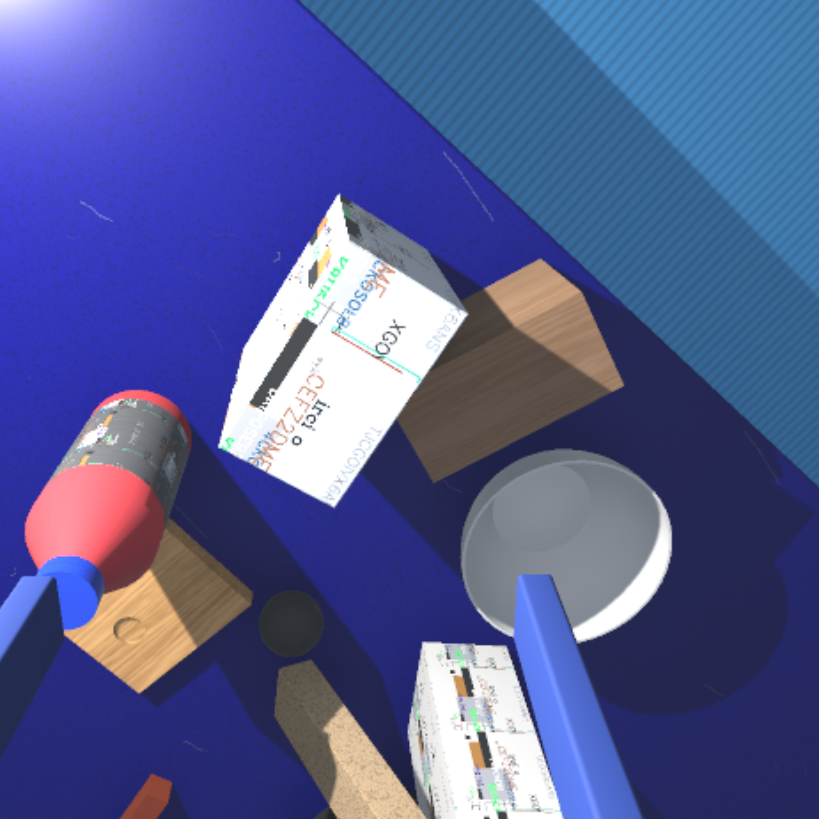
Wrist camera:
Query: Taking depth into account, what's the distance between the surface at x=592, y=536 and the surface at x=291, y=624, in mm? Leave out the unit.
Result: 208
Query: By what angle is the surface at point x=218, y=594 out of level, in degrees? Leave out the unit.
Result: 0
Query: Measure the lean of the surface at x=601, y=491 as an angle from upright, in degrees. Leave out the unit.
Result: 41
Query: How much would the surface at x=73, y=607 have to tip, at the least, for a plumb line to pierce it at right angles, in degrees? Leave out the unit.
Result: 0
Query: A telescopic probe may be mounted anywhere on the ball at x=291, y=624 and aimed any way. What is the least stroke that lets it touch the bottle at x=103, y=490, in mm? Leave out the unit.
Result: 104
